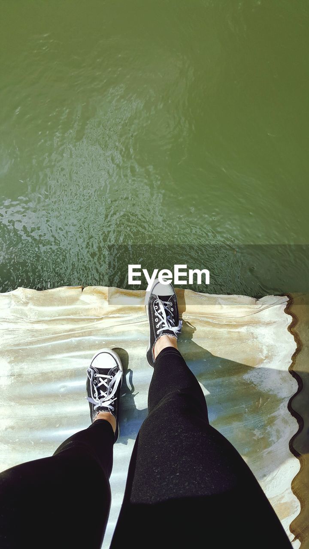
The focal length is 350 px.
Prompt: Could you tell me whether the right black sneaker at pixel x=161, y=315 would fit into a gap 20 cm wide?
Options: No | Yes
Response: Yes

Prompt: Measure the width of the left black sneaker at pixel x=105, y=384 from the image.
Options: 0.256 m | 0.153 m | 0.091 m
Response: 0.091 m

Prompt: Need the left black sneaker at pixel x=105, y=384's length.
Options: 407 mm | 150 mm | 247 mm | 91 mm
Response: 247 mm

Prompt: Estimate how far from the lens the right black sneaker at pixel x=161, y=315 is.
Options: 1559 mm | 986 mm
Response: 986 mm

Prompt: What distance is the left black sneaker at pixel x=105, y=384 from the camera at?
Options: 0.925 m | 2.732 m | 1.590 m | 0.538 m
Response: 0.925 m

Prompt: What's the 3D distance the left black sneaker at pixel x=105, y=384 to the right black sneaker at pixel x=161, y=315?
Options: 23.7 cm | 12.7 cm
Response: 23.7 cm

